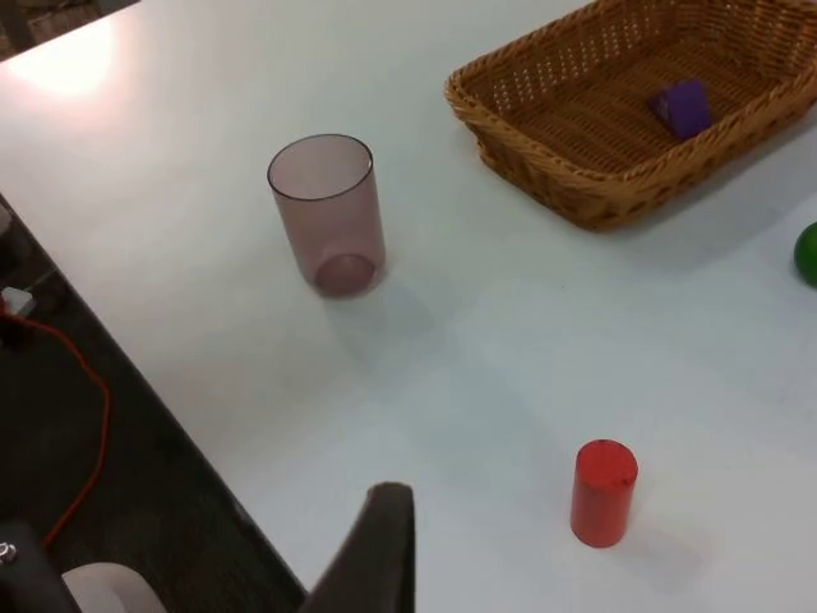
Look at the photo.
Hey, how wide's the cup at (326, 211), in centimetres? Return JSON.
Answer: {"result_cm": 6.4}
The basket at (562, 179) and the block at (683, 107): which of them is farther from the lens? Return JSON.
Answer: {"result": "block"}
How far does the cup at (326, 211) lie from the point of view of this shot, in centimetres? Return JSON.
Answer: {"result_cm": 48.9}
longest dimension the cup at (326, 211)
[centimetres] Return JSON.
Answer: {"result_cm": 11.2}
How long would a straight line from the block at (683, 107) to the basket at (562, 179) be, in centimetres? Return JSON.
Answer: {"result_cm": 16.1}
